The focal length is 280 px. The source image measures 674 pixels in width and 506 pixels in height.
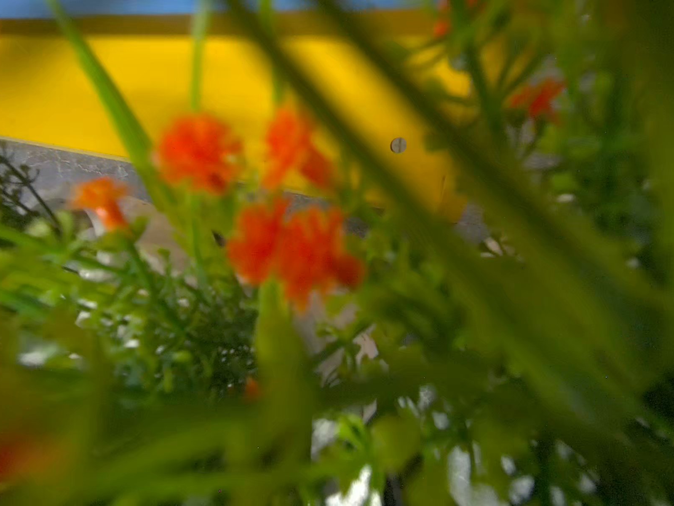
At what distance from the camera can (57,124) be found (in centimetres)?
25.7

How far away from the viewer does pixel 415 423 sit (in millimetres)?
84

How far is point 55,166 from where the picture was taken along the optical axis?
0.862 ft

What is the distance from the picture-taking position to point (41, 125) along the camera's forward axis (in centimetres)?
26.3

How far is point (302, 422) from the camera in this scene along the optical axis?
0.083 m

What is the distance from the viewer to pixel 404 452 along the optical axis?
70 millimetres

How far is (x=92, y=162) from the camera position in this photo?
0.250 metres
